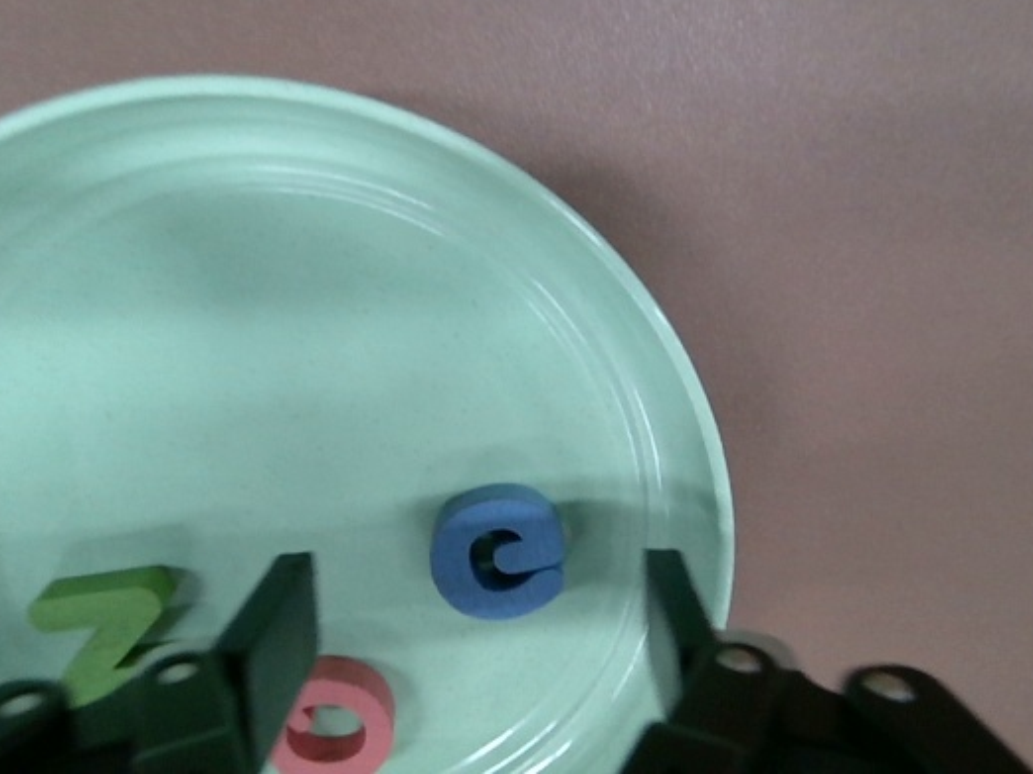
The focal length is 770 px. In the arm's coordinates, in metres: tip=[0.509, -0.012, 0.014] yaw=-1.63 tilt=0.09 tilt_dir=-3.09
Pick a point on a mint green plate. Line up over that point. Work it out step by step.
Mint green plate: at (222, 323)
Where the gripper would land: (480, 560)
Offset right in the picture ≈ -0.055 m
Offset up in the picture ≈ 0.054 m
Picture right, in the arm's axes = (cos(yaw), sin(yaw)) = (cos(-1.63), sin(-1.63)) = (-0.059, -0.998)
Picture up, in the arm's axes = (-sin(yaw), cos(yaw)) = (0.998, -0.059)
Move = offset right * picture right + offset up * picture up = -0.055 * (-0.059, -0.998) + 0.054 * (0.998, -0.059) = (0.057, 0.052) m
Target = tip + move = (0.509, -0.012) + (0.057, 0.052) = (0.566, 0.040) m
Distance to move = sqrt(0.057^2 + 0.052^2) = 0.077 m
Already lined up (within 0.02 m)? 0.077 >= 0.02, so no
